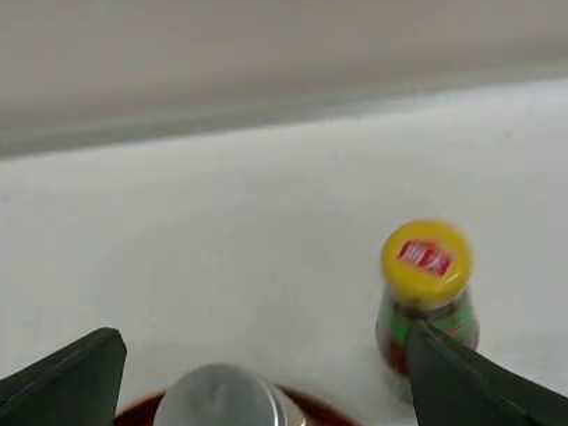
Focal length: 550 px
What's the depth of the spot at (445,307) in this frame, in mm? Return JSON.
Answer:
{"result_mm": 206}
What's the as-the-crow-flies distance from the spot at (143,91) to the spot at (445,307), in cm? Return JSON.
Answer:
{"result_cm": 39.4}
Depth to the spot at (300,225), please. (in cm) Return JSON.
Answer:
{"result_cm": 43.8}
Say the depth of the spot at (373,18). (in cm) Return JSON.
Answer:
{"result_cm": 42.5}
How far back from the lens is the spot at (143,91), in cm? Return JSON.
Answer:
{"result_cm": 51.8}
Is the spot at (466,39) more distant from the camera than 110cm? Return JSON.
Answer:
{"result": false}
